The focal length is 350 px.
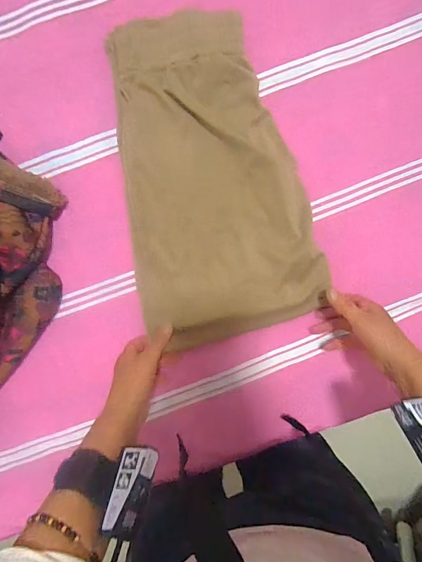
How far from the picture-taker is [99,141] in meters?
0.46

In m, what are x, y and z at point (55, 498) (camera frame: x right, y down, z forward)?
(-0.135, 0.189, 0.306)

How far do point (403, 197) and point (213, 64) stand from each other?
0.32 meters

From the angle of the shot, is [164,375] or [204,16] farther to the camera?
[164,375]

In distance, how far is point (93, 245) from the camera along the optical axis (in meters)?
0.48

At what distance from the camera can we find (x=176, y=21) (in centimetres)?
40.0

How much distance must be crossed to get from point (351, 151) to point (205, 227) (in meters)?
0.23

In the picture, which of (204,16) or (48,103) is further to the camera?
(48,103)

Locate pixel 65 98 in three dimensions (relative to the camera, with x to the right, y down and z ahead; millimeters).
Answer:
(-193, -241, 452)

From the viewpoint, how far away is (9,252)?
1.349ft

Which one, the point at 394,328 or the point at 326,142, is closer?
the point at 394,328

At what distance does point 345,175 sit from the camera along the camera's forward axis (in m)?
0.47

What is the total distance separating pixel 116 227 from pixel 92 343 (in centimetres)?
16.9

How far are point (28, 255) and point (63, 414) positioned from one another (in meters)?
0.25

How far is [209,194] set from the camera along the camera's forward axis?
1.491 ft

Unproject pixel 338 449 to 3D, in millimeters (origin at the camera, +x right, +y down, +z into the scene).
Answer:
(230, 303, 627)

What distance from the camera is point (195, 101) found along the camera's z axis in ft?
1.42

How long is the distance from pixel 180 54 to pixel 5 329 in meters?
0.41

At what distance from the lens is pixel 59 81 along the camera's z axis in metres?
0.45

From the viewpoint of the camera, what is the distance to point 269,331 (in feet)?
1.69

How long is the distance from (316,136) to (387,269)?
0.22m
